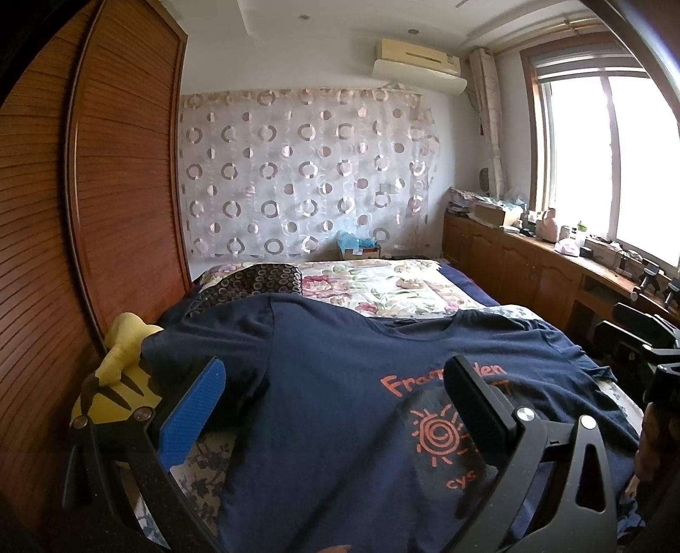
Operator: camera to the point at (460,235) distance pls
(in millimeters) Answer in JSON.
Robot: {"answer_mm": 2035}
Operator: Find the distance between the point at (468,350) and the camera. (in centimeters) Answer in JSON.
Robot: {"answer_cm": 36.7}
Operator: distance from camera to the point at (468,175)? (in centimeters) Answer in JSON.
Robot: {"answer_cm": 211.3}
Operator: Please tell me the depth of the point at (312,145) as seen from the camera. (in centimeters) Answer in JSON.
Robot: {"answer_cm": 184.7}
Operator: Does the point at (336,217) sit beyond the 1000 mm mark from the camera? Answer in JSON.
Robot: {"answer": true}
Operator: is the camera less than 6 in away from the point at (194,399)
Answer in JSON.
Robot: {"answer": true}
